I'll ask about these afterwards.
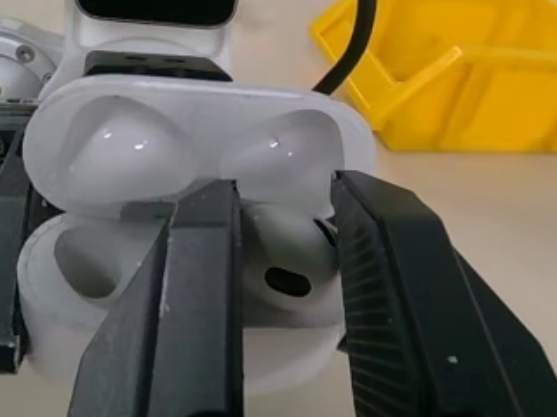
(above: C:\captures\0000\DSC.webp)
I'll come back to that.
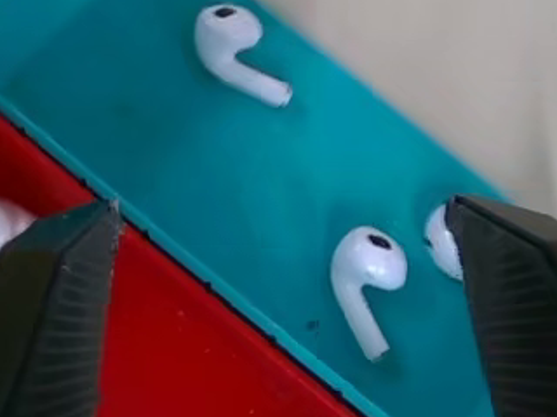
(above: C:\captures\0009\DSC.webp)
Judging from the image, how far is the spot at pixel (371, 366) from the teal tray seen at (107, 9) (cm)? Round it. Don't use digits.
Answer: twelve centimetres
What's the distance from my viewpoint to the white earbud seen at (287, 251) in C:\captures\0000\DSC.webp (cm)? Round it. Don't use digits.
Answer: eleven centimetres
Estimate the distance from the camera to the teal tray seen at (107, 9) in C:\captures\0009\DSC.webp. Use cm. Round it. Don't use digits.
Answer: eighteen centimetres
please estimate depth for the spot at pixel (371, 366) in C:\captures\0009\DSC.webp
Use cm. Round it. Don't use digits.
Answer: eighteen centimetres
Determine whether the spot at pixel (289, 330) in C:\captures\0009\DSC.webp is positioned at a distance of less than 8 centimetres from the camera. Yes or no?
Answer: no
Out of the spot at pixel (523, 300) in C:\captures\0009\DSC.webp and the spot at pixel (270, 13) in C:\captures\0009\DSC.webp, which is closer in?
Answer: the spot at pixel (523, 300) in C:\captures\0009\DSC.webp
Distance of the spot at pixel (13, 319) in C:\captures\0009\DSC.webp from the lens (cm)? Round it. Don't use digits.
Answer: seven centimetres
